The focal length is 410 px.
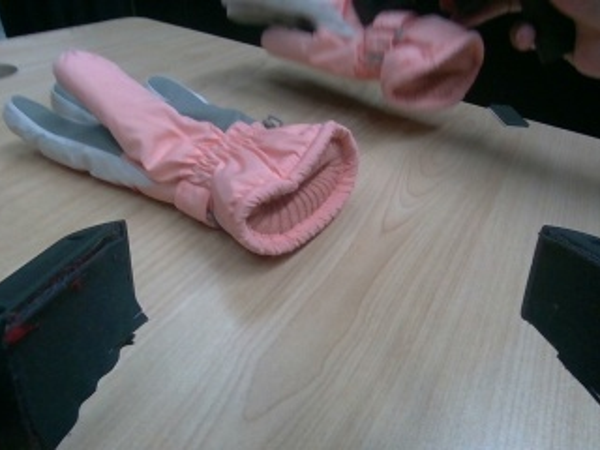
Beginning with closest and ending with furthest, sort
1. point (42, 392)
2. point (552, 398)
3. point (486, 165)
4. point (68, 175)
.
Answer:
point (42, 392) → point (552, 398) → point (68, 175) → point (486, 165)

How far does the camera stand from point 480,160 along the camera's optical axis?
307 mm

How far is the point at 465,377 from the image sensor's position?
6.32 inches

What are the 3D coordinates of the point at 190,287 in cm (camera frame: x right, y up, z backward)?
(-5.0, -2.9, -18.4)

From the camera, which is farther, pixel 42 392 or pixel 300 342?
pixel 300 342

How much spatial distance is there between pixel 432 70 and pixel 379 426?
9.37 inches

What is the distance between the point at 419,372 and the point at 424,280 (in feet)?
0.174

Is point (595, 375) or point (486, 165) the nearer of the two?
point (595, 375)

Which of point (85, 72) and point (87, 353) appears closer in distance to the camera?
point (87, 353)

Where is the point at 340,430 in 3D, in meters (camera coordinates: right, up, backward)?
(0.014, -0.071, -0.140)

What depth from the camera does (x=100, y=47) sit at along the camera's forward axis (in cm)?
44.5

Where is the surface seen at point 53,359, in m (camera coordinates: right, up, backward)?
(-0.040, -0.022, -0.064)

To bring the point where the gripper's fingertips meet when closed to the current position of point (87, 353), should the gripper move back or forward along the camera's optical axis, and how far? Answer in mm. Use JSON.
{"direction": "back", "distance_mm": 41}

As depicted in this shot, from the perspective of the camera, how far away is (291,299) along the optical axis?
0.184 m

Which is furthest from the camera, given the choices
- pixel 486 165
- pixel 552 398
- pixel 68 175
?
pixel 486 165

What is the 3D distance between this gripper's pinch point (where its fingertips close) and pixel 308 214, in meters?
0.102

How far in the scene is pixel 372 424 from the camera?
142 mm

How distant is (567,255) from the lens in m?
0.081

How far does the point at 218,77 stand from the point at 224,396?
331 millimetres

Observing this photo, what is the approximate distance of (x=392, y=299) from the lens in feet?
0.623

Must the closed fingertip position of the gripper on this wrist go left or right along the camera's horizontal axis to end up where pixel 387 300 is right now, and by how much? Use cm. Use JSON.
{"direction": "right", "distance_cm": 3.3}

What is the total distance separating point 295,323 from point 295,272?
0.031m

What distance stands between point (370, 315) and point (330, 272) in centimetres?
3.0

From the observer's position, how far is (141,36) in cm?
49.2

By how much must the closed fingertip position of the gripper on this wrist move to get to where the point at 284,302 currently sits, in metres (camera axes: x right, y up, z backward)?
(-0.014, -0.027, -0.068)

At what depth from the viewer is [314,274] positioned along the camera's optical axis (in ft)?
0.649
